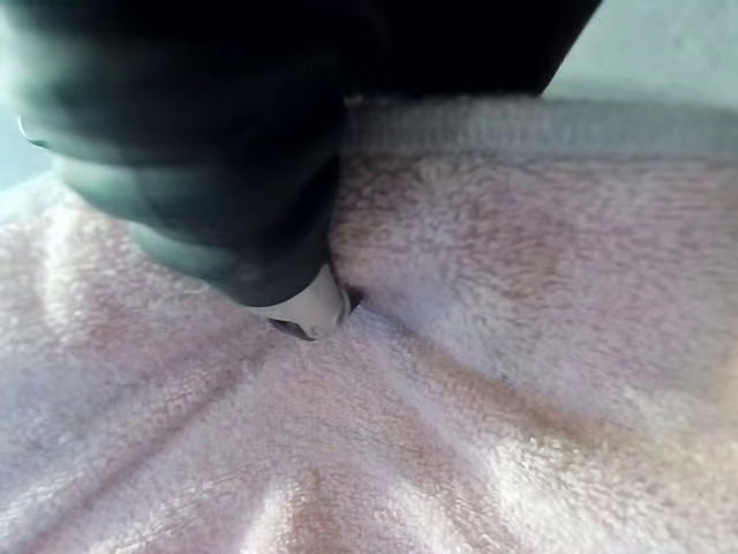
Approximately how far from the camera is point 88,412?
111 mm

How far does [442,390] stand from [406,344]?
2.0cm

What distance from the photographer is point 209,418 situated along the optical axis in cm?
10.8

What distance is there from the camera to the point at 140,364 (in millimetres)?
107

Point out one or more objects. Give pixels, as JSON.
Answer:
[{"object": "towel", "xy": [519, 347]}]

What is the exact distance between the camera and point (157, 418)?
0.10 m

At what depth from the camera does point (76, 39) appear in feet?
0.09

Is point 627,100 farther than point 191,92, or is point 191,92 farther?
point 627,100

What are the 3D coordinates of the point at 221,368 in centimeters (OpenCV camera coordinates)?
(-4.4, 2.5, 11.2)

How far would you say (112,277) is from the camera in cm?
9.8

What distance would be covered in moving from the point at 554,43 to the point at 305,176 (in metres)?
0.06

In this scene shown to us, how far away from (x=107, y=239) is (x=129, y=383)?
0.04 meters

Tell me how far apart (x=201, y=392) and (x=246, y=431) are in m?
0.02

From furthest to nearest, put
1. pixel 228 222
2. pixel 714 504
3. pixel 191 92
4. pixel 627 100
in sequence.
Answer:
pixel 627 100, pixel 714 504, pixel 228 222, pixel 191 92

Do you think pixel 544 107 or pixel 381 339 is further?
pixel 381 339

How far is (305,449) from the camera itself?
118mm

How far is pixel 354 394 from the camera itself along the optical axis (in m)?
0.11

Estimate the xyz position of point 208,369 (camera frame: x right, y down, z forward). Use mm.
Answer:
(-48, 25, 110)
